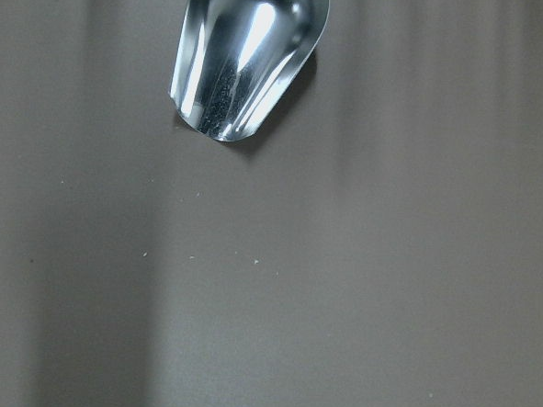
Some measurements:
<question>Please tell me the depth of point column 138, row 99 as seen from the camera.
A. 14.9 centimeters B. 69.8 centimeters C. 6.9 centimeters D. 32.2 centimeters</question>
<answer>D. 32.2 centimeters</answer>
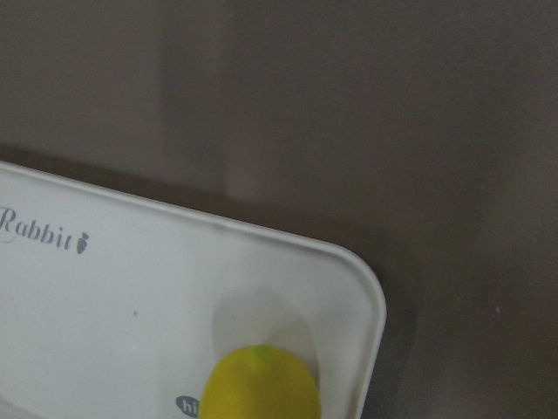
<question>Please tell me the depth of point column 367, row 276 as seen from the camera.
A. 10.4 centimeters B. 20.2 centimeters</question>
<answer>B. 20.2 centimeters</answer>
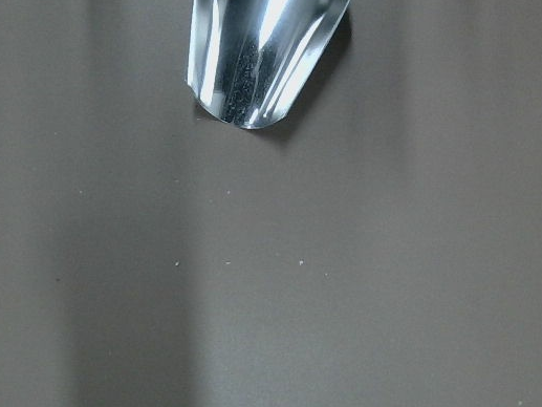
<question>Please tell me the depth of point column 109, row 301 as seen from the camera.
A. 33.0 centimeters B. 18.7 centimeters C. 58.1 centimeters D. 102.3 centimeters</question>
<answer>A. 33.0 centimeters</answer>
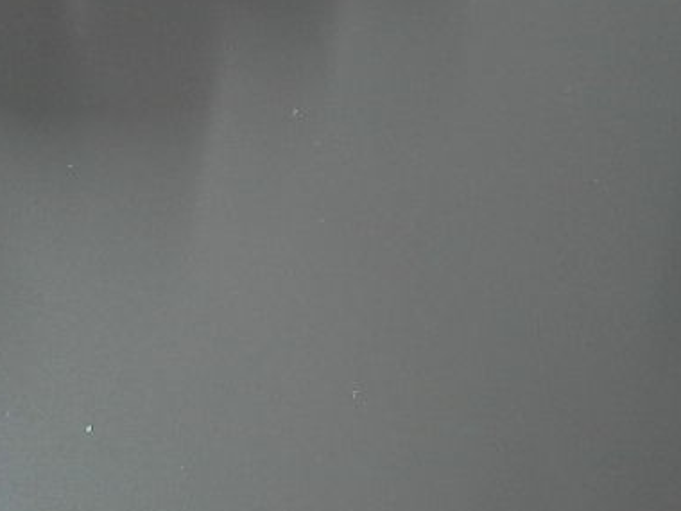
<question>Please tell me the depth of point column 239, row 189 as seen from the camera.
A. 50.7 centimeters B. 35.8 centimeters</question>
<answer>B. 35.8 centimeters</answer>
